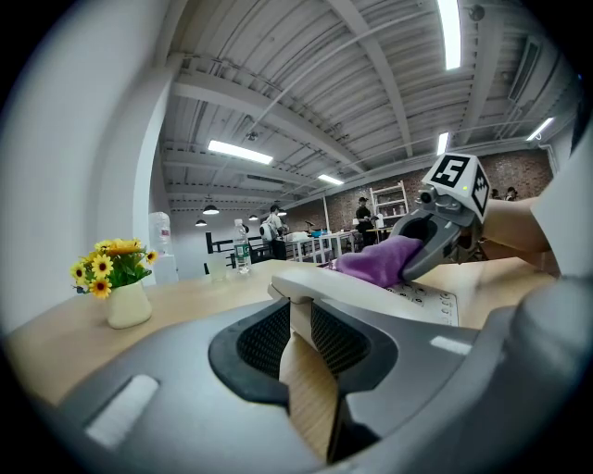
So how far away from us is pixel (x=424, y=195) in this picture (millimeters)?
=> Somewhere near 171 millimeters.
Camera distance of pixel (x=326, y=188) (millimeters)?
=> It's 4909 millimeters away.
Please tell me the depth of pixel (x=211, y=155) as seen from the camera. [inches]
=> Looks like 96.6 inches.
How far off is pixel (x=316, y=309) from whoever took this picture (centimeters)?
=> 8.2 centimeters from the camera.
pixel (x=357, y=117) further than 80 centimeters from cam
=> yes
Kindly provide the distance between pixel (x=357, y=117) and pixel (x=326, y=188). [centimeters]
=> Straight line: 301.9 centimeters.
